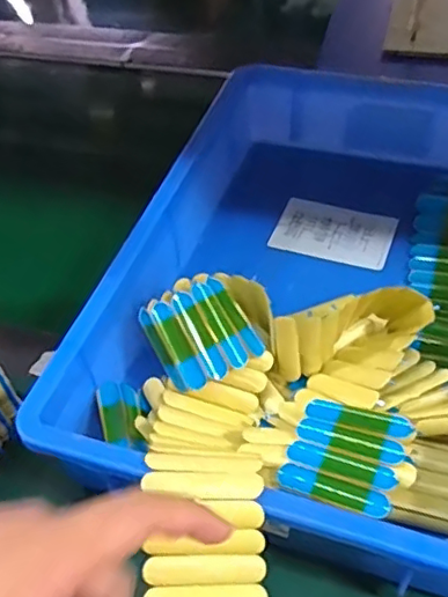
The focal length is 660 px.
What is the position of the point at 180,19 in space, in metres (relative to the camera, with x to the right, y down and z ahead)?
(-0.104, -0.650, 1.581)

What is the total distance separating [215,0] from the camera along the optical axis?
1576 millimetres

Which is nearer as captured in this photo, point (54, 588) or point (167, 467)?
point (54, 588)

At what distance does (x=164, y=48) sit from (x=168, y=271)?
41.4cm

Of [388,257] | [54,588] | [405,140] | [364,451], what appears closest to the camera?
[54,588]

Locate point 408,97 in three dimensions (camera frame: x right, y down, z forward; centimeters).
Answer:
(16.5, -18.0, 61.4)

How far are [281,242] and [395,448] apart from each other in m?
0.252

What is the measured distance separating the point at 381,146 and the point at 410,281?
0.175 metres

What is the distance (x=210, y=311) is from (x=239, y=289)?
0.034m

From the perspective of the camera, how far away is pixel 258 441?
15.85 inches

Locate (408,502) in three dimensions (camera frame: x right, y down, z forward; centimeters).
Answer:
(10.9, 12.2, 39.3)

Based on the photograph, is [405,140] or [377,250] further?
[405,140]

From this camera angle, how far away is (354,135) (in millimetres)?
654

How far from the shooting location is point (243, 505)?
33.7 centimetres

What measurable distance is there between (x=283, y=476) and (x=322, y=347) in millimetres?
108

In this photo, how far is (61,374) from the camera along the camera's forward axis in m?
0.407

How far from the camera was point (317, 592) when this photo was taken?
37.7 cm

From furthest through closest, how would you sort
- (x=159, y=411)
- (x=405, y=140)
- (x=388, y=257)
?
(x=405, y=140), (x=388, y=257), (x=159, y=411)

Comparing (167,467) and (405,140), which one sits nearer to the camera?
(167,467)

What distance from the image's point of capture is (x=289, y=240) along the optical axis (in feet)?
1.920

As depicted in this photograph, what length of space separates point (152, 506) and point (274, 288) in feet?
1.068

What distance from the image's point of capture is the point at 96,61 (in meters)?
0.823

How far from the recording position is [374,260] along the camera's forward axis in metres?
0.563
